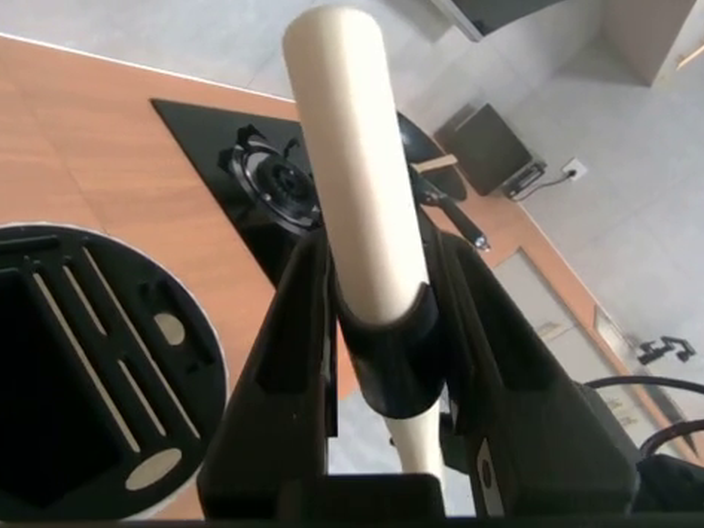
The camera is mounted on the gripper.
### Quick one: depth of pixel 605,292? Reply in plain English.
Maybe 187 cm.

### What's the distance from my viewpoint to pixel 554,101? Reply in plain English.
190 cm.

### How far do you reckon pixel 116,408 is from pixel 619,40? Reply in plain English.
Looks like 201 cm.

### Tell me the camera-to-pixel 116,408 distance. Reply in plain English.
Its depth is about 19 cm.

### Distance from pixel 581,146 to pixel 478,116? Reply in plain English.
Just about 47 cm.

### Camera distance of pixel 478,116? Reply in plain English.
Roughly 172 cm from the viewpoint.

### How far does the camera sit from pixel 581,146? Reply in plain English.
187 cm or so.

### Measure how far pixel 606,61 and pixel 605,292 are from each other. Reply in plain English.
Around 88 cm, point to point.

